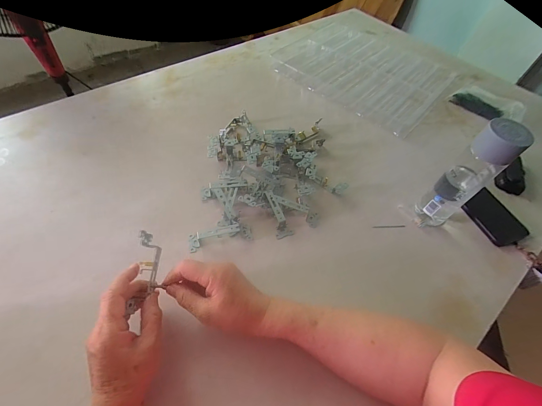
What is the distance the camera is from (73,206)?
0.487 meters

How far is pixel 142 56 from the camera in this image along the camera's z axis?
215.6cm

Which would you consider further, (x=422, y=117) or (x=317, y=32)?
(x=317, y=32)

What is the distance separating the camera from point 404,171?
557 millimetres

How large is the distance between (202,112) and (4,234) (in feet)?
1.425

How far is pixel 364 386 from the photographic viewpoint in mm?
326

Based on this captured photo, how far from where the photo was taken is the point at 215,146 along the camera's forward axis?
1.857ft

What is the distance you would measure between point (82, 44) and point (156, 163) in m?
2.110

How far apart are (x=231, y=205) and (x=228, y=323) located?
20.8cm

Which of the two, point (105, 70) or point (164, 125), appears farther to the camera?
point (105, 70)

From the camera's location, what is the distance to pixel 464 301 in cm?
43.8

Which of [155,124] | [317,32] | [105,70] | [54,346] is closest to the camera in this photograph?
[54,346]

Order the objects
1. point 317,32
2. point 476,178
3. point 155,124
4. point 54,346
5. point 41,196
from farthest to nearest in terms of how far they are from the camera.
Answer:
point 317,32 → point 155,124 → point 41,196 → point 476,178 → point 54,346

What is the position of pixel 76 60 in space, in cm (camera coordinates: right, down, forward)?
(-144.0, -105.5, 200.8)

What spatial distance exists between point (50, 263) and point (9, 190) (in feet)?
0.634

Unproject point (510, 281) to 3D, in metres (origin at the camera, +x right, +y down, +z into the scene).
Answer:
(0.394, 0.130, 0.447)

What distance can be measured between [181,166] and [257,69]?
0.406m

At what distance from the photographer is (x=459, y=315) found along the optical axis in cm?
42.9

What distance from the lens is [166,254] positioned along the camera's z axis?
0.439 m

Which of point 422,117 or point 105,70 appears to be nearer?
point 422,117

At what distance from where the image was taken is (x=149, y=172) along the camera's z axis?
54.1cm

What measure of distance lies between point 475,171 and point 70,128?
2.570 ft

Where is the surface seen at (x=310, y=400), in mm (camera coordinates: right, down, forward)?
(49, 245, 337)
